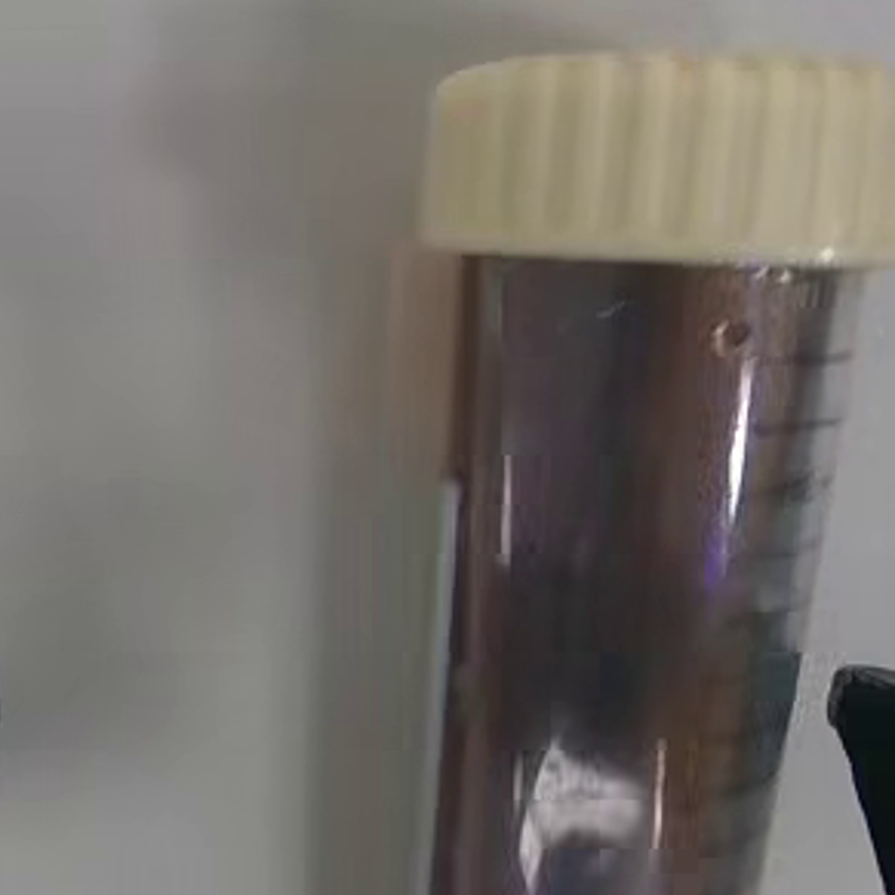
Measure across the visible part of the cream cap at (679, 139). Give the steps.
True size ≈ 1.3 cm
Opposite edges: (676, 259), (682, 56)
Size in the image = sqrt((682 - 676)^2 + (259 - 56)^2) = 203 px
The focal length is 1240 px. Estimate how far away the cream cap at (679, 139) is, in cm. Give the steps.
Depth = focal length * true size / size in the image = 1240 * 1.3 / 203 = 7.9 cm
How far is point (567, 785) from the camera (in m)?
0.096
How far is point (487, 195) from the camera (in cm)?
8.7
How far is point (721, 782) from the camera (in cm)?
9.6
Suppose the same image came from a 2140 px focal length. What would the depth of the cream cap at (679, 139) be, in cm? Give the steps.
Depth = focal length * true size / size in the image = 2140 * 1.3 / 203 = 13.7 cm
